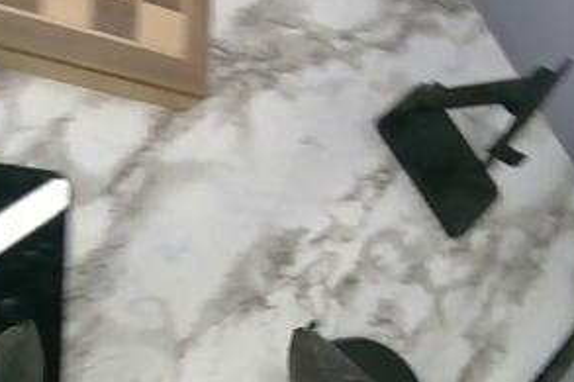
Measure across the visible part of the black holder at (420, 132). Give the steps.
Physical span ≈ 12.6 cm
Opposite edges: (413, 183), (550, 69)
Span in pixels = √((550 − 413)² + (183 − 69)²) = 178 px
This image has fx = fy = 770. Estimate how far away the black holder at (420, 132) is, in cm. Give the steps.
Depth = focal length × physical span / span in pixels = 770 × 12.6 / 178 = 54.5 cm
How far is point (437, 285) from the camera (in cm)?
58.2
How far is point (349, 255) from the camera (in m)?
0.549
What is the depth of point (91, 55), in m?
0.463
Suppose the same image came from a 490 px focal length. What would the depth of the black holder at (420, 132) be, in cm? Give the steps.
Depth = focal length × physical span / span in pixels = 490 × 12.6 / 178 = 34.7 cm
